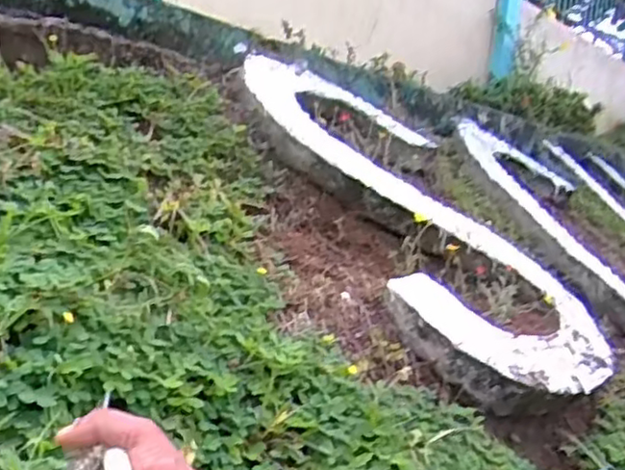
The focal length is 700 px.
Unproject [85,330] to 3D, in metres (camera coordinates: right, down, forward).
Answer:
(-0.306, 0.129, 0.938)

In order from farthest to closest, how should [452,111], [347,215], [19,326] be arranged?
[452,111], [347,215], [19,326]

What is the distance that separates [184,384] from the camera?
100.2 cm

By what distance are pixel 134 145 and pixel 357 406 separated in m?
0.670

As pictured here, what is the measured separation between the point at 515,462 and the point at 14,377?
0.978 m

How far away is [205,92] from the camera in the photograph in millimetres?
1643

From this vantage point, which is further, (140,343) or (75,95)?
(75,95)

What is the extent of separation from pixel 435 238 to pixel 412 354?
39.9 cm

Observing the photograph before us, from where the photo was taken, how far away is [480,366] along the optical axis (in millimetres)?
1416

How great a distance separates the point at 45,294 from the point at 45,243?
0.143m

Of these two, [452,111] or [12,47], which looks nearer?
[12,47]

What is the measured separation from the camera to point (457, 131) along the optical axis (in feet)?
8.526

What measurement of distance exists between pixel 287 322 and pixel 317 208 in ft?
1.502

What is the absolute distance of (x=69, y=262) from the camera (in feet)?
3.393

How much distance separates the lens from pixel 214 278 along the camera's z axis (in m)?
1.210

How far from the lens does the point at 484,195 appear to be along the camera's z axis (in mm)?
2276

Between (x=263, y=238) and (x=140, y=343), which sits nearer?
(x=140, y=343)

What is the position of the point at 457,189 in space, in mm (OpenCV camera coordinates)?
(469, -148, 2253)

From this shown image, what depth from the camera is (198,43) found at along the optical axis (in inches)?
73.02

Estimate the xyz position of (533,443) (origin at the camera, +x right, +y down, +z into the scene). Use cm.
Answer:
(49.1, 46.3, 154.2)

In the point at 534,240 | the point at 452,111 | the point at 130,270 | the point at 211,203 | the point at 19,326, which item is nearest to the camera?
the point at 19,326

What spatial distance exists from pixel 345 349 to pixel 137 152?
557 millimetres

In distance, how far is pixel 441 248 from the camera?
172.5 centimetres
